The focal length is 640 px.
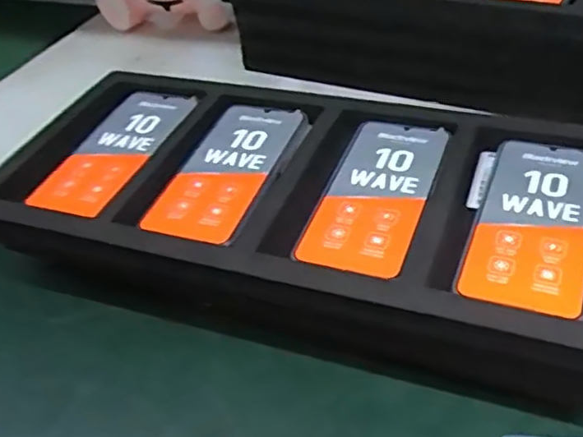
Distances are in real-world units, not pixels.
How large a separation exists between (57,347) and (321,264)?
0.22m

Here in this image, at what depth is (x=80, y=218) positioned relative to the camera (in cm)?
47.3

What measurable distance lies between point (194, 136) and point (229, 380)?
21.5 centimetres

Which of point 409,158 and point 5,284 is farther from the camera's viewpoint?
point 5,284

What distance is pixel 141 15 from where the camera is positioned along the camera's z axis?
0.84 meters

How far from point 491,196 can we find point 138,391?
0.29 metres

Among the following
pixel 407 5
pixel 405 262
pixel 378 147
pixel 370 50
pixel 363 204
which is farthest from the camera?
pixel 370 50

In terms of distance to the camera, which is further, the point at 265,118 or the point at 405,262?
the point at 265,118

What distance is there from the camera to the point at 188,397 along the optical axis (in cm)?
44.9

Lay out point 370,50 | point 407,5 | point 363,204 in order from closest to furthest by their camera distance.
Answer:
point 363,204, point 407,5, point 370,50

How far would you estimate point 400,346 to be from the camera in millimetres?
417

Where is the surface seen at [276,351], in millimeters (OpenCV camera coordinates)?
(-11, 98, 471)

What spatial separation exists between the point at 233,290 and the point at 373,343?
0.335 feet

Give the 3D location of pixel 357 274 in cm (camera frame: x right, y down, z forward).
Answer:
(4.3, 3.7, 41.6)

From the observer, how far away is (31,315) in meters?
0.53

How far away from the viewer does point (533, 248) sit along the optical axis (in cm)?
41.2

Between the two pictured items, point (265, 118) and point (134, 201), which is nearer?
point (134, 201)

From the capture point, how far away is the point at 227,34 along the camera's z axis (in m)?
0.83

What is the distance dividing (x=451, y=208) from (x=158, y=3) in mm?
555

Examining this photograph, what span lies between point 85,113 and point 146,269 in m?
0.21

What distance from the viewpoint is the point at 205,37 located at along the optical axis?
0.84 metres

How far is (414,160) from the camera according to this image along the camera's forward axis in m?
0.50

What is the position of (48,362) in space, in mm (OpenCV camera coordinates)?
(-182, 108, 485)
